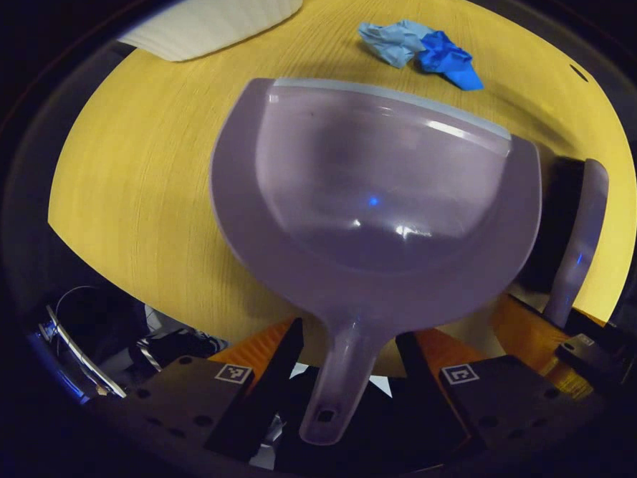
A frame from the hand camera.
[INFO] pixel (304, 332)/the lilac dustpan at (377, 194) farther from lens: pixel (304, 332)
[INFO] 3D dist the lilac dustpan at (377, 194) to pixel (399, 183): 1.7 cm
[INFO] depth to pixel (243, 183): 13.7 cm
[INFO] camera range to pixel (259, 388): 7.1 cm
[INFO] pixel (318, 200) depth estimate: 14.4 cm
